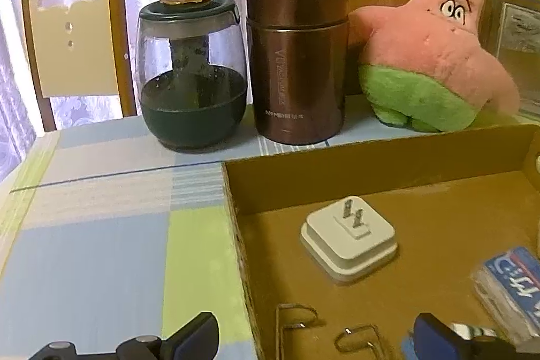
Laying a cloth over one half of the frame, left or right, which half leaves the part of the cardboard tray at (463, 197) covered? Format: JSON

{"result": "right"}

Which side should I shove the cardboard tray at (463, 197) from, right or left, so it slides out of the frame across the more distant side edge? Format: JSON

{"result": "right"}

